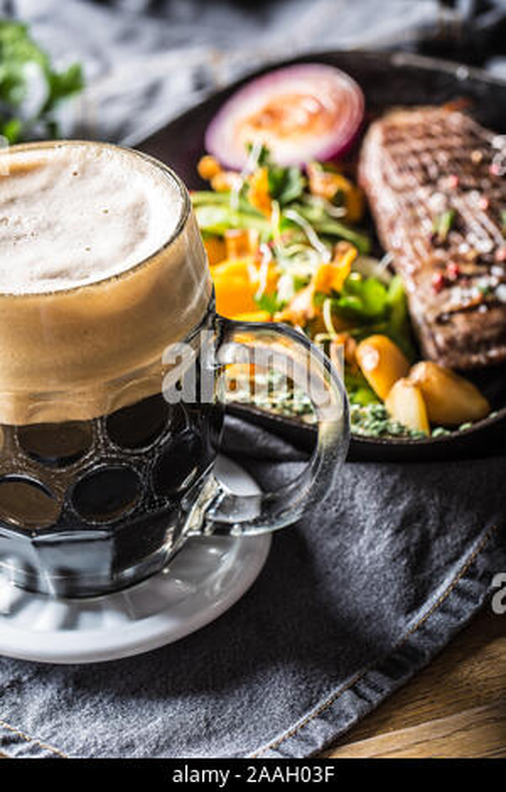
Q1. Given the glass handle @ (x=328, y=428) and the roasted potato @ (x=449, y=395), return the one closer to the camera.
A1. the glass handle

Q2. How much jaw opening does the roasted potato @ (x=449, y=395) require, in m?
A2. 0.028 m

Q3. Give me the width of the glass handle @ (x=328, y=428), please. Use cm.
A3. 6.2 cm

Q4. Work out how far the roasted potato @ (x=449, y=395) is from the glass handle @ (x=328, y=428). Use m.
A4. 0.154 m

